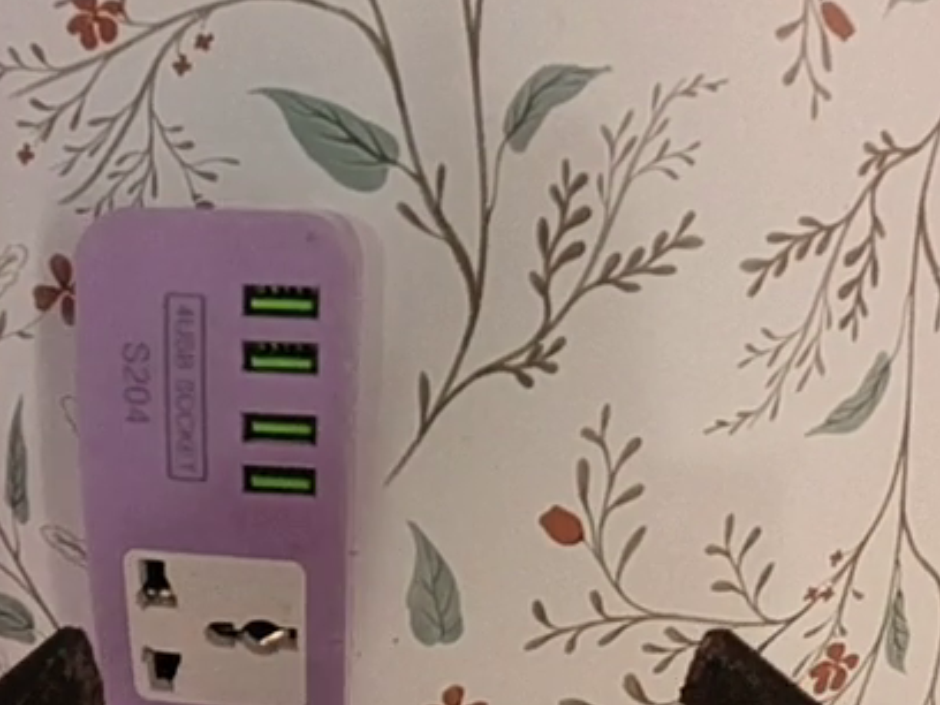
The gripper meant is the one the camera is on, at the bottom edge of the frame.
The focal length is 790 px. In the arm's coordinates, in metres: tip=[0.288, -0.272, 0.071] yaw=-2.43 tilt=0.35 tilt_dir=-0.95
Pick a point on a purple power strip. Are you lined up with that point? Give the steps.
Purple power strip: at (171, 335)
Going straight down, the gripper lands at: (383, 496)
Gap right in the picture: about -0.036 m
Gap up in the picture: about 0.039 m
Picture right, in the arm's axes = (cos(yaw), sin(yaw)) = (cos(-2.43), sin(-2.43)) = (-0.757, -0.653)
Picture up, in the arm's axes = (-sin(yaw), cos(yaw)) = (0.653, -0.757)
Move = gap right * picture right + gap up * picture up = -0.036 * (-0.757, -0.653) + 0.039 * (0.653, -0.757) = (0.053, -0.006) m
Target = tip + move = (0.288, -0.272) + (0.053, -0.006) = (0.341, -0.278) m
Distance to move = sqrt(0.053^2 + (-0.006)^2) = 0.053 m
Lined up (within 0.02 m)? 0.053 >= 0.02, so no
